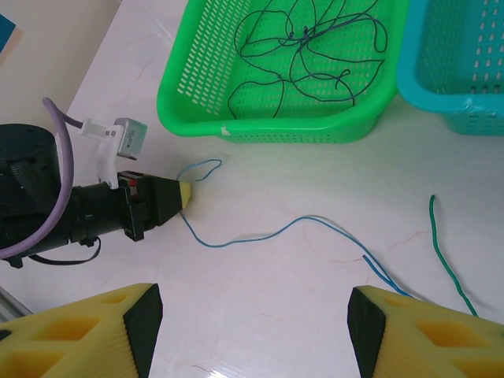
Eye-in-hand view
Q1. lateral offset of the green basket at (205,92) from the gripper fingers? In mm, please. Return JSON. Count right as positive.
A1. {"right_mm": -63}

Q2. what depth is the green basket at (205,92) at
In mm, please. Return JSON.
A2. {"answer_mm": 405}

